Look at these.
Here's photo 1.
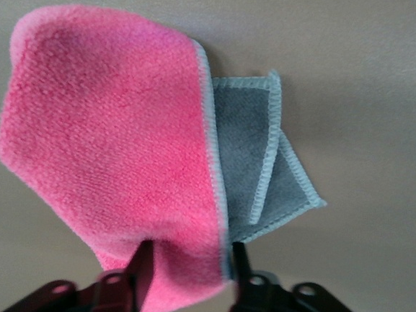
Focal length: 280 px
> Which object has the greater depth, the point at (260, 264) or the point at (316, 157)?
The point at (260, 264).
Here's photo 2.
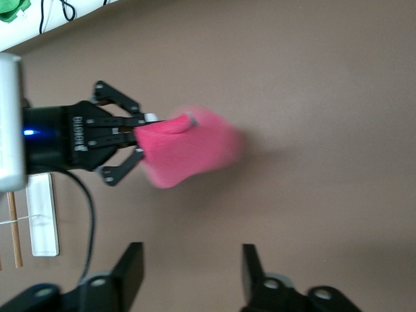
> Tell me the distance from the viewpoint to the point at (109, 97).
375 mm.
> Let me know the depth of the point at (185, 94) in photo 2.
629 mm.
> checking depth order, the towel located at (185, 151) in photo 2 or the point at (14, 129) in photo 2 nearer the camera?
The point at (14, 129) in photo 2.
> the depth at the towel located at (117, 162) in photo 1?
130 mm.
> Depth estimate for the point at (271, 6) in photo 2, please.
547 mm.
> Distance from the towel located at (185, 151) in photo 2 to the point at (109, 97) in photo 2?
126 mm.
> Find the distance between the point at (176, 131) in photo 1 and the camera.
131 mm.
